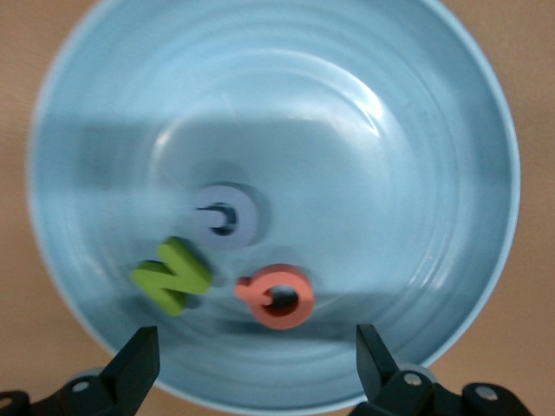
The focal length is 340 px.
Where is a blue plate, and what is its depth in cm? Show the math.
Location: (359, 114)
Endpoints: (31, 207), (517, 207)
Size in pixels = 517 - 31 = 486 px
True size: about 20.2 cm
Depth = focal length * true size / size in pixels = 340 * 20.2 / 486 = 14.1 cm
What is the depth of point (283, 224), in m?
0.155
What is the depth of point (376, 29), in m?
0.128
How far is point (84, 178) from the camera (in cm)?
14.8
